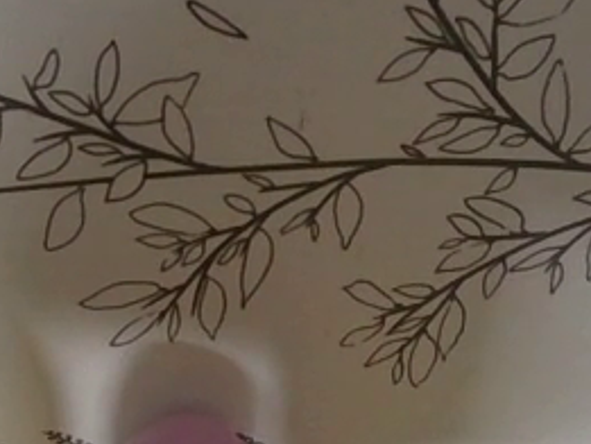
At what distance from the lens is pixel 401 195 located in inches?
3.36

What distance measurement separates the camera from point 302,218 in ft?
0.279

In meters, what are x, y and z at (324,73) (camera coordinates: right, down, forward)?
(0.002, -0.013, 0.078)

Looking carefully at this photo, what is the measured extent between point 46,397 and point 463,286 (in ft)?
0.147

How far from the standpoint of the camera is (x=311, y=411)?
9.8 cm

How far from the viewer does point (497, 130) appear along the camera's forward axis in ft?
0.273

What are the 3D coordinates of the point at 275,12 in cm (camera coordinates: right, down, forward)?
(-0.2, -1.8, 7.4)

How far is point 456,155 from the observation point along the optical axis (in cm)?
8.4

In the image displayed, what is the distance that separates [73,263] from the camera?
0.277 ft

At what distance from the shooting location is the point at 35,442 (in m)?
0.096

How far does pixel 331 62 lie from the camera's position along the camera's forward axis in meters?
0.077

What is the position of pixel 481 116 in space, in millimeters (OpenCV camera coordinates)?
(16, -10, 82)

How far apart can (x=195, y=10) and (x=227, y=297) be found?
30mm

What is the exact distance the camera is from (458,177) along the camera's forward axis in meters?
0.085

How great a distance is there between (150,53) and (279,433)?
4.6cm
